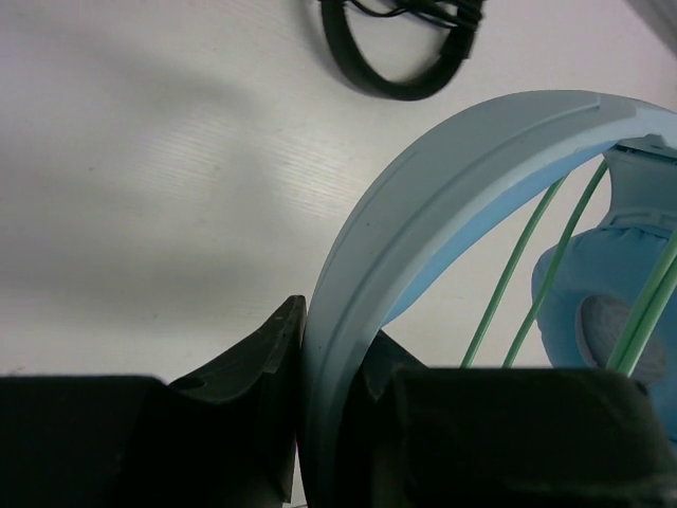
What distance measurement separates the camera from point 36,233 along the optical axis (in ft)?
0.916

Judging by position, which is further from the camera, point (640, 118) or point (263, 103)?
point (263, 103)

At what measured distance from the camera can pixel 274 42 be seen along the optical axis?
32.4 centimetres

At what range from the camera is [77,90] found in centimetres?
27.0

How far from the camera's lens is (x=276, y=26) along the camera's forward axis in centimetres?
32.1

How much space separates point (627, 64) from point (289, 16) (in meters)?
0.503

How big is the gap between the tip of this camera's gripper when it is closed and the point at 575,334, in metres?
0.130

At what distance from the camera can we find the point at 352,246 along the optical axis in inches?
3.87

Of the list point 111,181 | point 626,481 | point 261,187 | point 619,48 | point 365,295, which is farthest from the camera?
point 619,48

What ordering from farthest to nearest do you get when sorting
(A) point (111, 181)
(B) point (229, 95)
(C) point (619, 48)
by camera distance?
(C) point (619, 48) > (B) point (229, 95) > (A) point (111, 181)

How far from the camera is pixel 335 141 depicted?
0.374 metres

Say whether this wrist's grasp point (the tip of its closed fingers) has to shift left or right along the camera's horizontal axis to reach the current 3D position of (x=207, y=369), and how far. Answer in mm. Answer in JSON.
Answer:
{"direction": "left", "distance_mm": 21}

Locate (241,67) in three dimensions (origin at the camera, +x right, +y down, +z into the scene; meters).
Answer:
(-0.077, -0.148, 0.317)

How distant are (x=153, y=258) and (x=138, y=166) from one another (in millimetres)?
71

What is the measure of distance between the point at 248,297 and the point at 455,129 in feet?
0.979

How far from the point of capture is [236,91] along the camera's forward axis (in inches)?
12.59

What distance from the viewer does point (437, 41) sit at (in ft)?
1.305

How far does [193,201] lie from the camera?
0.325 meters

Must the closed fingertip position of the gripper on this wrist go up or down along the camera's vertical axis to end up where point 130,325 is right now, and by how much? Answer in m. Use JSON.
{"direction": "down", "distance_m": 0.036}

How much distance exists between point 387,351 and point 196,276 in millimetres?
282

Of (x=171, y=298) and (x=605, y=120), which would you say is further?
(x=171, y=298)

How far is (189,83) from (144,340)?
0.670 feet

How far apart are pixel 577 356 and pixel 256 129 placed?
27.5cm

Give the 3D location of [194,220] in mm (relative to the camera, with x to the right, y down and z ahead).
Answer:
(-118, -31, 330)

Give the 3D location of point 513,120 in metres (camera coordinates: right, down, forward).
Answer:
(0.039, -0.032, 0.094)

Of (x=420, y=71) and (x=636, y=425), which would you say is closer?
(x=636, y=425)

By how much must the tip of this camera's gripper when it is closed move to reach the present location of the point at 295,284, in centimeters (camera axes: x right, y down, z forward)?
(-3.7, 0.7, 24.2)
